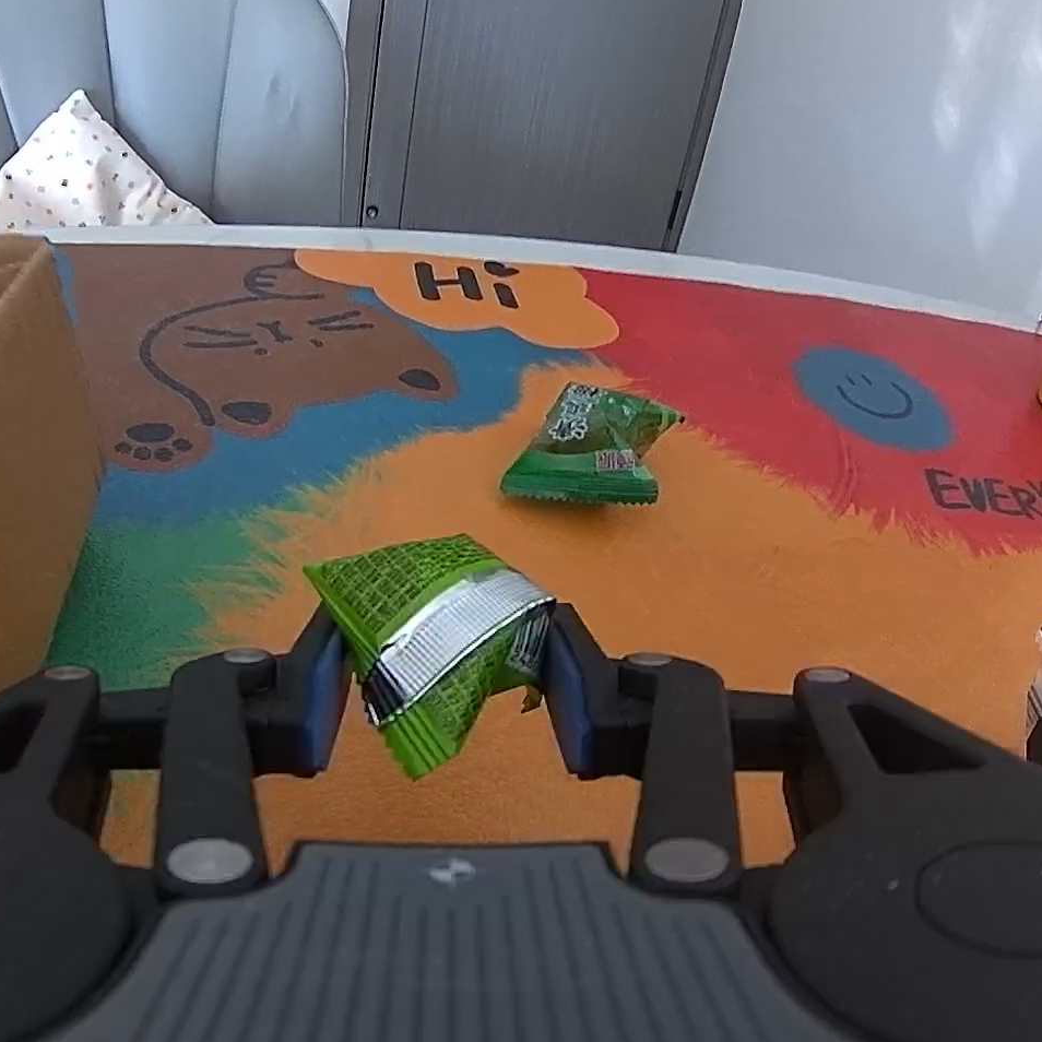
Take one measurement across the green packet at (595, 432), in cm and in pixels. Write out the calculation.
Physical size ≈ 4.1 cm
Edge pixels: (580, 502), (606, 389)
Size in the image = √((606 − 580)² + (502 − 389)²) = 116 px
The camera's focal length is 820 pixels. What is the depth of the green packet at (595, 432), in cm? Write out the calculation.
Distance = focal length × physical size ÷ size in the image = 820 × 4.1 ÷ 116 = 29.0 cm
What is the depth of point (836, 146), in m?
1.267
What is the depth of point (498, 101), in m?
1.731
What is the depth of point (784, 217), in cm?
145.8
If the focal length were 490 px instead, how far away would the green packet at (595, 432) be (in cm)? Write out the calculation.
Distance = focal length × physical size ÷ size in the image = 490 × 4.1 ÷ 116 = 17.3 cm
